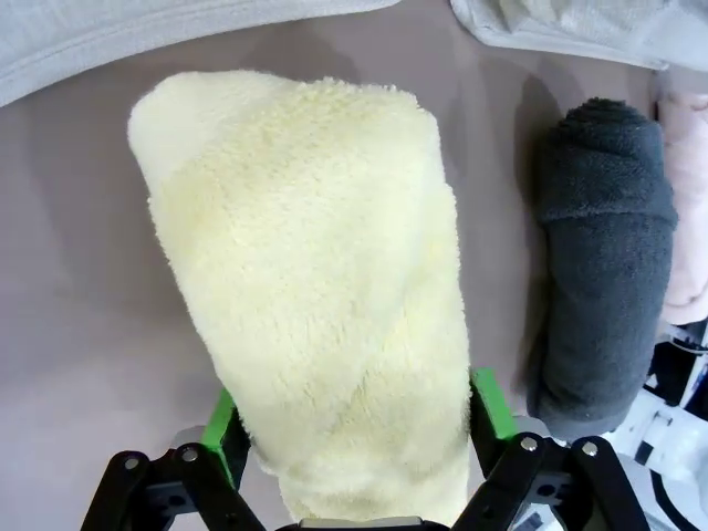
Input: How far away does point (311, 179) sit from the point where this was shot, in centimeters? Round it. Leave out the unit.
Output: 8
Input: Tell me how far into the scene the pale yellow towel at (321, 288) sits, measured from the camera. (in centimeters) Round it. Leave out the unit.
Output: 9
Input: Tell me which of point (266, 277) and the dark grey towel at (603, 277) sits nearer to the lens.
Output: point (266, 277)
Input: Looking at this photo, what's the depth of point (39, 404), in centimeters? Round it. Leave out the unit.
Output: 12
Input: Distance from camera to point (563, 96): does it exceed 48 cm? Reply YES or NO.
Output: NO
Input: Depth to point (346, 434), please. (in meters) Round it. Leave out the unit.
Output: 0.10
